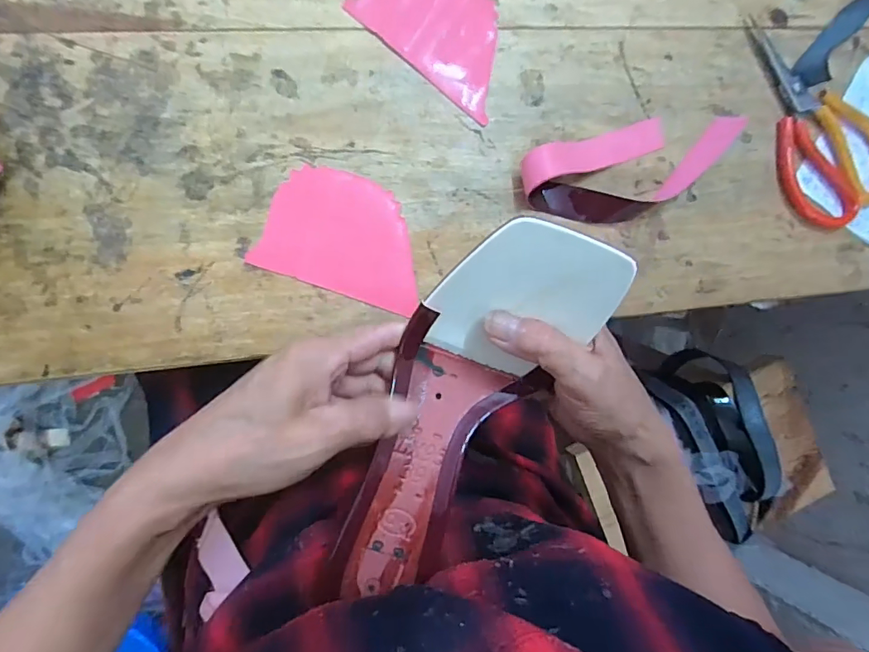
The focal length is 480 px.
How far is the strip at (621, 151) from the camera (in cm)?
39.5
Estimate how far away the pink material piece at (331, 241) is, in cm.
36.3
